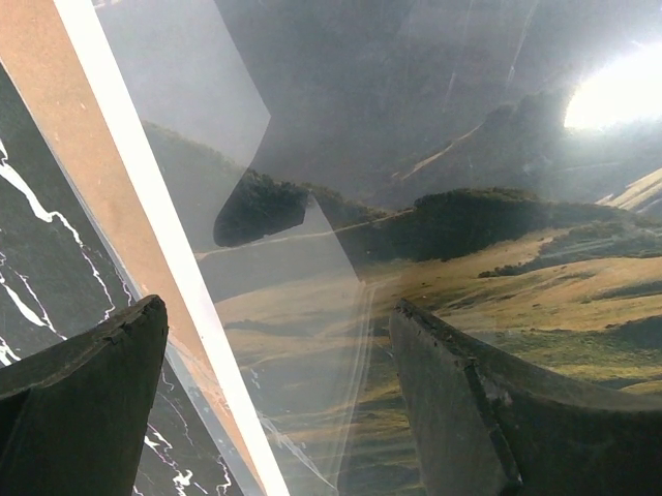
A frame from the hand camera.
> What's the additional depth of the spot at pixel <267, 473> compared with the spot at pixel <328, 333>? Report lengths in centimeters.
5.9cm
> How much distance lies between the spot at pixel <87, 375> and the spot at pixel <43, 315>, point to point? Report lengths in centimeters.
16.2cm
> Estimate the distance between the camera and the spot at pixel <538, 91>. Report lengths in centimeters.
11.2cm
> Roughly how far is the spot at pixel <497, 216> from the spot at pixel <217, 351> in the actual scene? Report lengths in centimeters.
12.3cm
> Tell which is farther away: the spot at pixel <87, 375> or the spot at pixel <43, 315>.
the spot at pixel <43, 315>
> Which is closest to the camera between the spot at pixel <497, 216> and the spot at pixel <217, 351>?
the spot at pixel <497, 216>
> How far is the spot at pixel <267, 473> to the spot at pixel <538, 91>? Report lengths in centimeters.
20.9cm
